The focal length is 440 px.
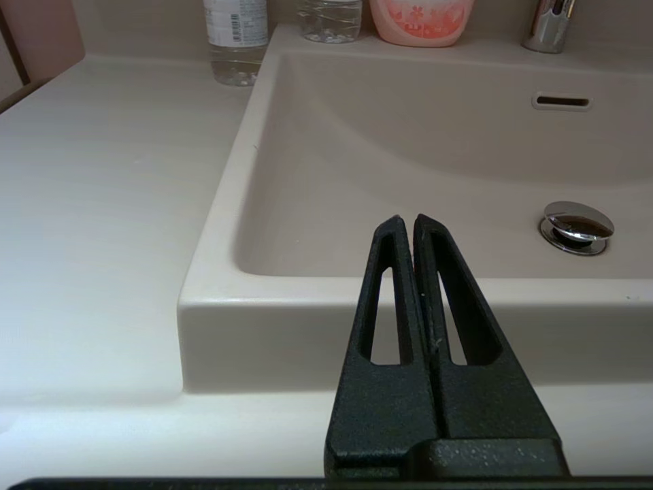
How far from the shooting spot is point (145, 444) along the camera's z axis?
0.595 feet

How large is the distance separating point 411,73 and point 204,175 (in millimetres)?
226

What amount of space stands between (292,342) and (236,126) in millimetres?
271

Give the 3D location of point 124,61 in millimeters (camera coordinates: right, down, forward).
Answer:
(-217, -198, 505)

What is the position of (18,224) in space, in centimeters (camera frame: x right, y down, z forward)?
(-19.0, -1.3, 29.3)

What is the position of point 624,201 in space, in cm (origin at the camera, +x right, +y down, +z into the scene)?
(31.5, -4.7, 44.5)

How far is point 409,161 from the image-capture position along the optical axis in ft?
1.51

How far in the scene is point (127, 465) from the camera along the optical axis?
0.18 meters

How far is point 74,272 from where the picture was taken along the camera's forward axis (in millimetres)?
263

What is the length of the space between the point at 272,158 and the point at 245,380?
0.14 metres

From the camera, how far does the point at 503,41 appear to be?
49.3 centimetres

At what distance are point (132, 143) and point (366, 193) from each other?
0.635 ft

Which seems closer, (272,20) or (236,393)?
(236,393)

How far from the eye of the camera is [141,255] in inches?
10.76

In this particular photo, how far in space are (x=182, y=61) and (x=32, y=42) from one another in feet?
0.56

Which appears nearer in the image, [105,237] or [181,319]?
[181,319]

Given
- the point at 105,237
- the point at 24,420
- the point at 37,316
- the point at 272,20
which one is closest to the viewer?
the point at 24,420

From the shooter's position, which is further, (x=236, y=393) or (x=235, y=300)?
(x=236, y=393)

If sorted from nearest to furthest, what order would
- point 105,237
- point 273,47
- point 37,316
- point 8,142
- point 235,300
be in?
point 235,300
point 37,316
point 105,237
point 8,142
point 273,47

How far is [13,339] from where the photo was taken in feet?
0.75

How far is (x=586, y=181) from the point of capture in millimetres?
464

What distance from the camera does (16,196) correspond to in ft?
1.03
